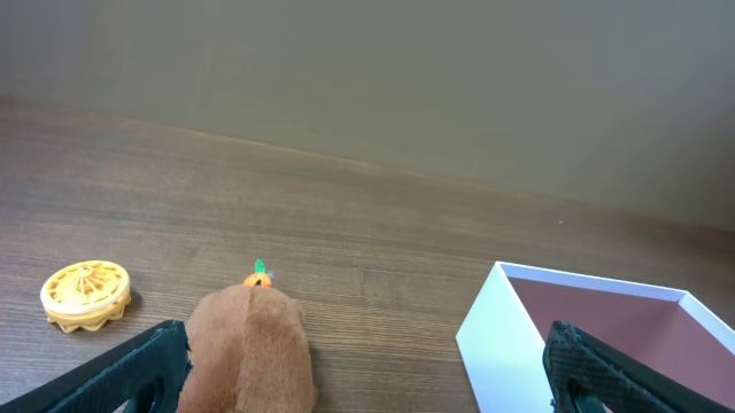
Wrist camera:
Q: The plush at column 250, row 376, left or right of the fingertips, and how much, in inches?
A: left: 2.2 in
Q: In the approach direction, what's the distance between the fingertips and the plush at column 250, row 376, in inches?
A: 2.2 in
